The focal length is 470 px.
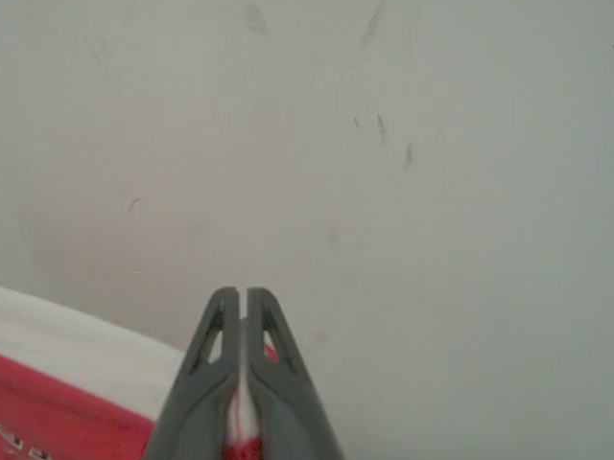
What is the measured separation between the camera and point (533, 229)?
0.940 feet

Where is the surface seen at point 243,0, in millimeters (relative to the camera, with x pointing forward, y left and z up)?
(243, 33, 118)

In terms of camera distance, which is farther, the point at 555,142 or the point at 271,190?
the point at 271,190

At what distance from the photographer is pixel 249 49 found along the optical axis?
0.835 feet

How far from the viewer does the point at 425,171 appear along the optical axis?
10.91 inches

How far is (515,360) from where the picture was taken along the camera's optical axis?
336 millimetres

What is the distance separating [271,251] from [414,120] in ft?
0.41

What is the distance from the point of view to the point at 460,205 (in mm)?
285

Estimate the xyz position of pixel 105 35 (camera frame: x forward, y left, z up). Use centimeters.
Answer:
(26.0, 11.5, 11.2)

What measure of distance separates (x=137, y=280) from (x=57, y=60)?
164 millimetres

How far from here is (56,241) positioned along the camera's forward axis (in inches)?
13.52

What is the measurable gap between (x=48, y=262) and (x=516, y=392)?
1.198ft

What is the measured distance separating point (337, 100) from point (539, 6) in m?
0.10

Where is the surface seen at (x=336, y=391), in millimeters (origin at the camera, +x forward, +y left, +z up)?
(377, -23, -129)

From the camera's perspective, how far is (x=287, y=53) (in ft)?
0.83

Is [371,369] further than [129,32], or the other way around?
[371,369]

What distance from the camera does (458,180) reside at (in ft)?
0.91

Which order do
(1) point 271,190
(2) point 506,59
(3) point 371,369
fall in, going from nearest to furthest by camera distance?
(2) point 506,59 → (1) point 271,190 → (3) point 371,369

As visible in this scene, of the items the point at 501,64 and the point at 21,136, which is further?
the point at 21,136

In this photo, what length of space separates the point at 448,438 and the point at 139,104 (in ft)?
1.11

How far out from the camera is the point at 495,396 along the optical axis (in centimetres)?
35.5

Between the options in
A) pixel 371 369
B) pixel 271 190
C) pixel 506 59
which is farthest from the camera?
pixel 371 369

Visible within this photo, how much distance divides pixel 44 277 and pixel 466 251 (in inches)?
12.51
